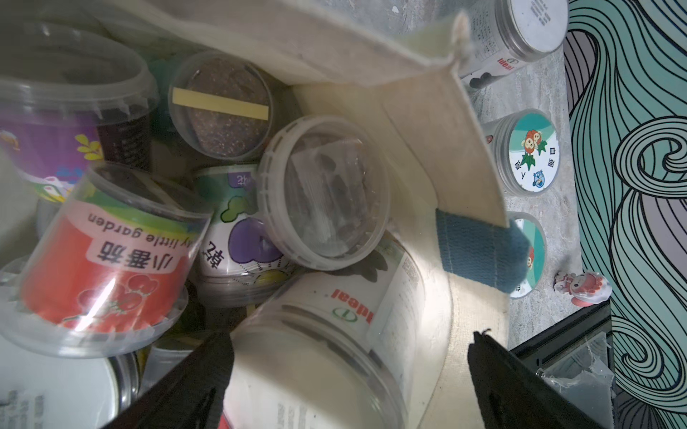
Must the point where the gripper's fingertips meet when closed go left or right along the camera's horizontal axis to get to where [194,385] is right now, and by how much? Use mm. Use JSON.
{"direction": "left", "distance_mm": 50}

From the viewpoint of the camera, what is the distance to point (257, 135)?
0.155 m

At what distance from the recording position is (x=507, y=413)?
75 millimetres

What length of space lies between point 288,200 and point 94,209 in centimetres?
8.4

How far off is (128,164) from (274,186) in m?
0.101

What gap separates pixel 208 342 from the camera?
8.5 cm

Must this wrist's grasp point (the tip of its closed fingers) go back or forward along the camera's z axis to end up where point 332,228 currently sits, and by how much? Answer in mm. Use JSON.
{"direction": "forward", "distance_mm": 27}

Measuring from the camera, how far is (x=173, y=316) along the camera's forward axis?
0.433ft

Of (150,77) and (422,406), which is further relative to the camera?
(422,406)

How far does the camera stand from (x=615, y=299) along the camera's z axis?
1.470ft

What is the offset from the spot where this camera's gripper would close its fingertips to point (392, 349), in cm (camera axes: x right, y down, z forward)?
(1.8, 0.6, 1.1)

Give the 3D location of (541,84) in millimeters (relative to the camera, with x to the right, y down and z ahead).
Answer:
(303, -190, 382)

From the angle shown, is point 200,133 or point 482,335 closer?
point 482,335

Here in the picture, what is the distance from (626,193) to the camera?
0.403 metres

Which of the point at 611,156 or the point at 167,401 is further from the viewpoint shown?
the point at 611,156

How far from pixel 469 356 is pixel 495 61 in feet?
0.922

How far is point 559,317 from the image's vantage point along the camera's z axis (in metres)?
0.416

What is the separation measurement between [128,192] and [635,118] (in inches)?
24.52

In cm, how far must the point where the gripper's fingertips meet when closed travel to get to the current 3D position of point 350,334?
0.5

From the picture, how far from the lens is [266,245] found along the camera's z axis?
17.2cm

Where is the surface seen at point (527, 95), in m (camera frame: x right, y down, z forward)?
(0.277, -0.170, 0.375)

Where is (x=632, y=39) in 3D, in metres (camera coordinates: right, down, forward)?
(0.426, -0.244, 0.361)

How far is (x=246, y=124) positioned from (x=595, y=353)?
2.213ft

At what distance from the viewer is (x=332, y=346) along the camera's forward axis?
8.9 cm

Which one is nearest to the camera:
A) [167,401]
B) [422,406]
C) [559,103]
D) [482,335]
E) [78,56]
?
[167,401]

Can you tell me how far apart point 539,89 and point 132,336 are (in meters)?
0.540

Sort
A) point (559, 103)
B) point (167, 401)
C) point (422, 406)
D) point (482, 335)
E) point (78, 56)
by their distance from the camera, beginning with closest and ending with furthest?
1. point (167, 401)
2. point (482, 335)
3. point (78, 56)
4. point (422, 406)
5. point (559, 103)
